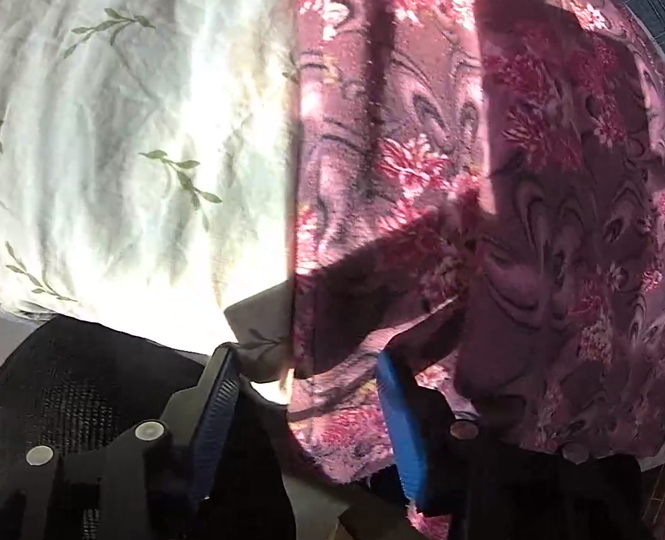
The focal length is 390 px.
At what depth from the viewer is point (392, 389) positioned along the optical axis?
0.100 m

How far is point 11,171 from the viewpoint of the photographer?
78 millimetres

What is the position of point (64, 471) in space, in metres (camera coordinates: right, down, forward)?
(-0.056, 0.044, 0.059)

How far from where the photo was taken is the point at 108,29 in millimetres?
79

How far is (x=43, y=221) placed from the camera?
0.087 metres

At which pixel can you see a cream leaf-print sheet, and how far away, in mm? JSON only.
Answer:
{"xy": [90, 85], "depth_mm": 79}

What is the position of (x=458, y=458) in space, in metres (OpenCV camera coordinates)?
(0.027, 0.039, 0.071)

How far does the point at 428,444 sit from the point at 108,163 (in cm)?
10.4

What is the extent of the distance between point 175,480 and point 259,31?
0.115 metres

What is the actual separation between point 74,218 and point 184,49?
0.185ft

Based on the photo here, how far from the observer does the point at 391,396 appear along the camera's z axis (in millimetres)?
98

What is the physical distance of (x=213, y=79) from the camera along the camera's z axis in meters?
0.091

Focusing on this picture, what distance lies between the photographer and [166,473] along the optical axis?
0.216 ft

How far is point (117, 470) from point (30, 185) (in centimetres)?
7.8

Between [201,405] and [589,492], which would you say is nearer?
[589,492]

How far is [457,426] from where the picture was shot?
80 mm
